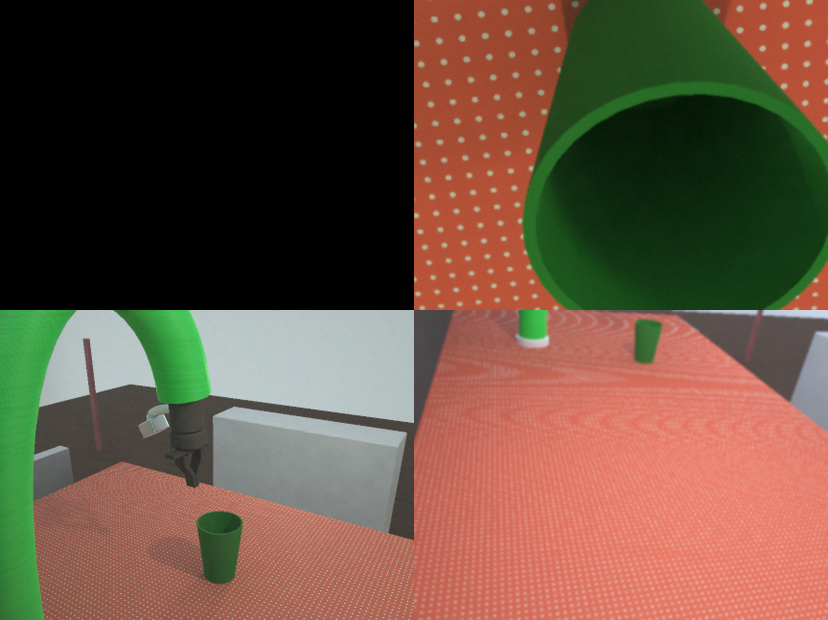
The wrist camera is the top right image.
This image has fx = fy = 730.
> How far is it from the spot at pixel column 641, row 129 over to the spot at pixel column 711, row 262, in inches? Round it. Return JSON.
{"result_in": 3}
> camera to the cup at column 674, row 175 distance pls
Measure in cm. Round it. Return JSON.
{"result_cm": 24}
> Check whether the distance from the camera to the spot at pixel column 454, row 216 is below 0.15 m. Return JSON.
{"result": false}
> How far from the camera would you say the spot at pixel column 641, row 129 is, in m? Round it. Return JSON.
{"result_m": 0.26}
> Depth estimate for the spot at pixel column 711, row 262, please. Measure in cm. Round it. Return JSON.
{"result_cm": 21}
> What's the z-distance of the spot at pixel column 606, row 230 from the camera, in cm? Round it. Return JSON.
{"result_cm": 21}
